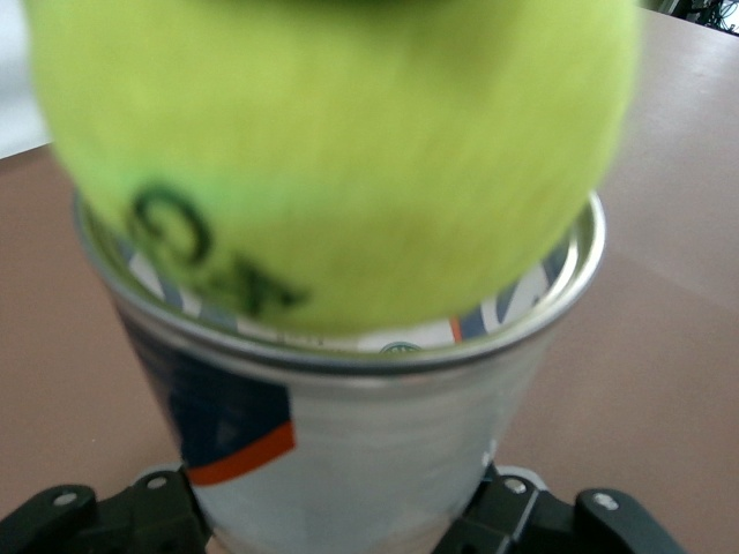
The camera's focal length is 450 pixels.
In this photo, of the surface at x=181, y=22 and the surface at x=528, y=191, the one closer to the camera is the surface at x=181, y=22.
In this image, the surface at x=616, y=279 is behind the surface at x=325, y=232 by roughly 27 cm.
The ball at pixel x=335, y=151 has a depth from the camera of 7 cm.
